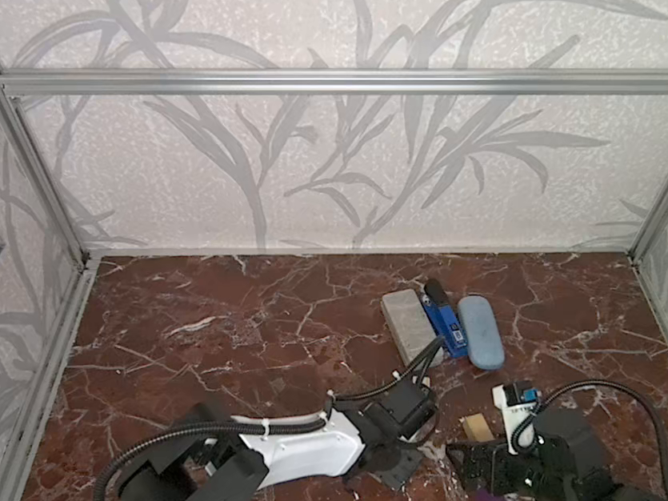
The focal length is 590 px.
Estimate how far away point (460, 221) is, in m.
1.234
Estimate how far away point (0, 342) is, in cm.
101.0
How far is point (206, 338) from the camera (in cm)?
110.3
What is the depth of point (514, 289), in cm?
119.1
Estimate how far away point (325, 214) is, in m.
1.214
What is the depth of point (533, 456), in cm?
74.8
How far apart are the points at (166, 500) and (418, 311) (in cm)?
68.3
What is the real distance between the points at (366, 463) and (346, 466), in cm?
3.0
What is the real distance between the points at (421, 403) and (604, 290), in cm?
63.6
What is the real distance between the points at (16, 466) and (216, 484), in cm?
63.6
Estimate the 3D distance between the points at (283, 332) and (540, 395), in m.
0.512
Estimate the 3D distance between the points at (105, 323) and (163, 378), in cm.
18.1
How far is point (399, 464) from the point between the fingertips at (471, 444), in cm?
11.4
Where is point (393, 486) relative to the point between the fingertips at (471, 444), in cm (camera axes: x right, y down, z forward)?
-11.9, 5.3, -3.1
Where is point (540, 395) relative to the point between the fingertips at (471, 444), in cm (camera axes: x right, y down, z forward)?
6.2, -8.9, -11.2
